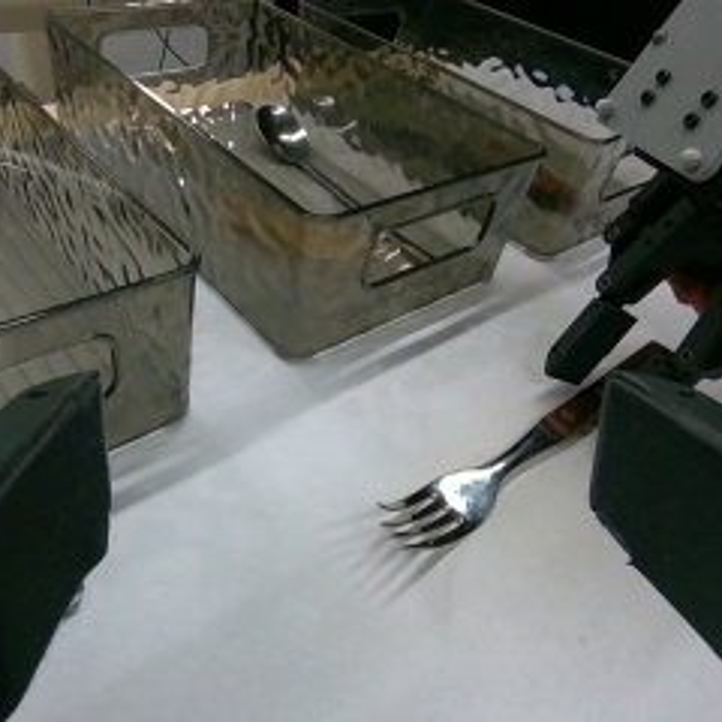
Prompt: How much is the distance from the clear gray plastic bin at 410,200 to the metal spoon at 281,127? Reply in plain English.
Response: The clear gray plastic bin at 410,200 and the metal spoon at 281,127 are 20.0 cm apart.

